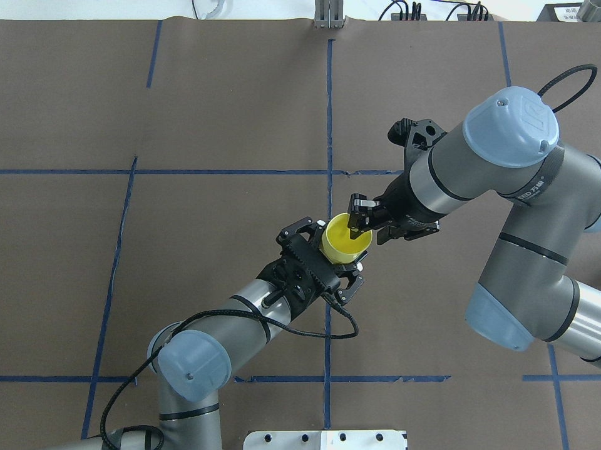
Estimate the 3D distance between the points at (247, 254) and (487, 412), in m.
0.507
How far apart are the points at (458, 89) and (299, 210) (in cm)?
45.4
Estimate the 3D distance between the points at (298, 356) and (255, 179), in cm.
36.1
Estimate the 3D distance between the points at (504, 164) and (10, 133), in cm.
100.6
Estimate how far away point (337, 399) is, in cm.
74.4
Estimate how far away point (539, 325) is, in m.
0.454
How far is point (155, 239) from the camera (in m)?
0.843
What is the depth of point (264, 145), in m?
0.925
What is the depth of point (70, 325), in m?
0.786
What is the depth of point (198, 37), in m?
1.019
